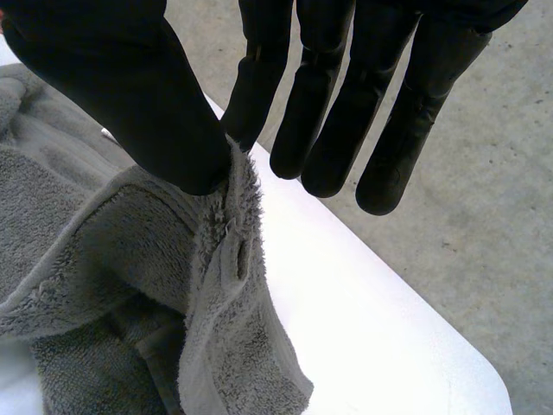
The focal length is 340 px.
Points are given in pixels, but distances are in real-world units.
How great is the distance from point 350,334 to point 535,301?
1.238 ft

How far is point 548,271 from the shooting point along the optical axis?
0.561 m

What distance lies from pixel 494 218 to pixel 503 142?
0.424 feet

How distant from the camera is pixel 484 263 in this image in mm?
602

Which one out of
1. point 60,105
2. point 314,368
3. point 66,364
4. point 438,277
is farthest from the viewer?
point 438,277

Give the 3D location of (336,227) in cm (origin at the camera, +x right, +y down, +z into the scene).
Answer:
(12.4, 4.5, 66.9)

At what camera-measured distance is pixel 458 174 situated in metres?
0.595

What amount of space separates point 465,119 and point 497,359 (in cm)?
44.2

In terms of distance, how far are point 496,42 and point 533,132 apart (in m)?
0.154

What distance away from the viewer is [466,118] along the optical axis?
57.3cm

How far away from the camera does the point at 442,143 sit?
596mm

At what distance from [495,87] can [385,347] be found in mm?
444

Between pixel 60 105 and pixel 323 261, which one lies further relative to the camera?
pixel 323 261

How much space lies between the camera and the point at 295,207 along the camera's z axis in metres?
0.626

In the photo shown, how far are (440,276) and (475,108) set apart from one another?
30.7 centimetres

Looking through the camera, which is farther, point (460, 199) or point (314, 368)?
point (460, 199)

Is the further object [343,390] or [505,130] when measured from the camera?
[505,130]

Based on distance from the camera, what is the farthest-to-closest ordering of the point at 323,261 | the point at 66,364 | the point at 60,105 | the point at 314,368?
the point at 323,261
the point at 60,105
the point at 314,368
the point at 66,364

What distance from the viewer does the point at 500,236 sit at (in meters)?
0.583

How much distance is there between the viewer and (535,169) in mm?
543

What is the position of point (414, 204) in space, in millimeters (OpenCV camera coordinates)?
(264, 0, 638)

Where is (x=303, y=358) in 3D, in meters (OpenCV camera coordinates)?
(0.032, 0.162, 0.358)

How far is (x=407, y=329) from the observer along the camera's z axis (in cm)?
53.3
